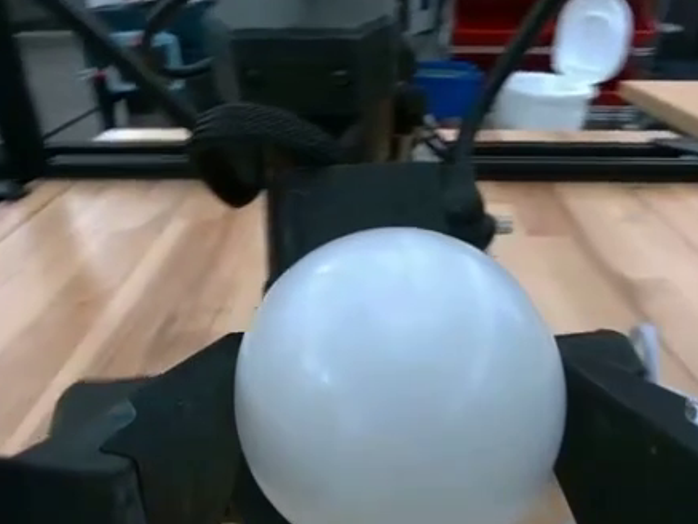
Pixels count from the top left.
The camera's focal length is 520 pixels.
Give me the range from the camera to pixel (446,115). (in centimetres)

236.0 cm

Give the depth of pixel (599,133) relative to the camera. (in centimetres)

65.1 cm

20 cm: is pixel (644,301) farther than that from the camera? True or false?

true

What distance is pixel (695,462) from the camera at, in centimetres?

6.1 cm

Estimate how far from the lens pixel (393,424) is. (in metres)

0.073 m

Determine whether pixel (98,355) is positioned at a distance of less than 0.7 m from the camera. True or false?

true

